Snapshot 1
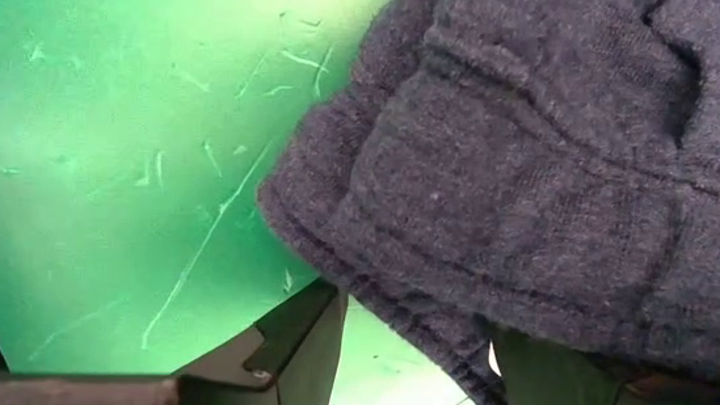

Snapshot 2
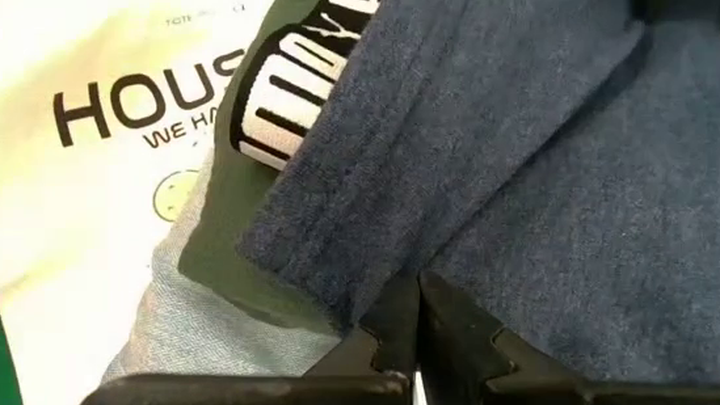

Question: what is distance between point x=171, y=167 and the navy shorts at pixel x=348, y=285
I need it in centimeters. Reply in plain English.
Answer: ~15.7 cm

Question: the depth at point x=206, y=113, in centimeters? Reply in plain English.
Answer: It's about 24.5 cm away.

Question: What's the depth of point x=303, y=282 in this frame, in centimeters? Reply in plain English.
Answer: That's 11.0 cm.

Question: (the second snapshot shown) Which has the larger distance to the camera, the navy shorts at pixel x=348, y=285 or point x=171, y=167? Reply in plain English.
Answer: It would be point x=171, y=167.

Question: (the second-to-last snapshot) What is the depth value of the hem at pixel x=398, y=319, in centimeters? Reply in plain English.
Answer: 9.4 cm or so.

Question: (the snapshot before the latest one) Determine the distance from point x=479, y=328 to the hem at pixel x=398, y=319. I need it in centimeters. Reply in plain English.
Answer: Around 1.9 cm.

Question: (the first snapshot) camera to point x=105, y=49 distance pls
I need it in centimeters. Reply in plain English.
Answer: Its depth is about 8.8 cm.

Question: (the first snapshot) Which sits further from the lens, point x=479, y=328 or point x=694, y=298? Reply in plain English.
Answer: Point x=479, y=328, it's more distant.

